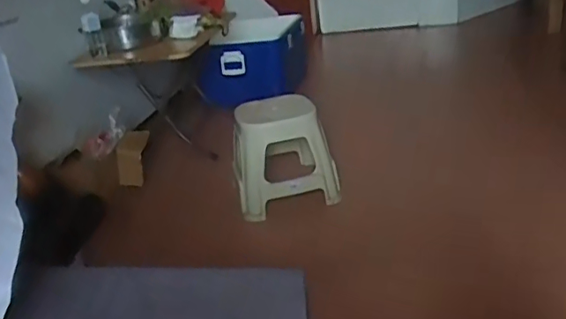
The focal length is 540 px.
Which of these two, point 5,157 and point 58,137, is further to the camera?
point 58,137

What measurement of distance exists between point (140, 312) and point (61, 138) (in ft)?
5.033

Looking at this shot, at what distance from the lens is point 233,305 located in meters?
0.461

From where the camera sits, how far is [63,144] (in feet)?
6.136

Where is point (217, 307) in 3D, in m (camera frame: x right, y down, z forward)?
(-0.056, 0.128, 0.462)

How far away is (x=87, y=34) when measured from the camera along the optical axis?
6.033 feet

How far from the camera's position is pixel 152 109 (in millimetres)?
2076

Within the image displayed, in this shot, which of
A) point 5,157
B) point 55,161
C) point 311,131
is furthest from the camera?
point 55,161

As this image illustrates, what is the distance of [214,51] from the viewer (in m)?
2.398

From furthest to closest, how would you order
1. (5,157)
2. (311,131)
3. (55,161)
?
(55,161) > (311,131) > (5,157)

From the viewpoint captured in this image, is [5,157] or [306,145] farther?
[306,145]

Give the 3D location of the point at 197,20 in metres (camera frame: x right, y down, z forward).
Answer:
(-0.324, -0.528, 2.046)

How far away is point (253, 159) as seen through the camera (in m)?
1.599

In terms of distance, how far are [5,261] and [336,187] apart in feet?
4.103

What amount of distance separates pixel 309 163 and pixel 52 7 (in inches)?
39.57

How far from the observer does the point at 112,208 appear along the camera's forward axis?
193.3 cm

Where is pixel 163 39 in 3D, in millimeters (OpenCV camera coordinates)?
(-463, -466, 2084)

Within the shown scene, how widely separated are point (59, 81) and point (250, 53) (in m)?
1.021

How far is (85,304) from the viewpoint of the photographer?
0.514 meters

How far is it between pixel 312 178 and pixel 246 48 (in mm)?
1186

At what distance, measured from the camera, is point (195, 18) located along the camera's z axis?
2.018 meters

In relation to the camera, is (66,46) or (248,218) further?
(66,46)

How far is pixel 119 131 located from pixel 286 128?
2.261ft
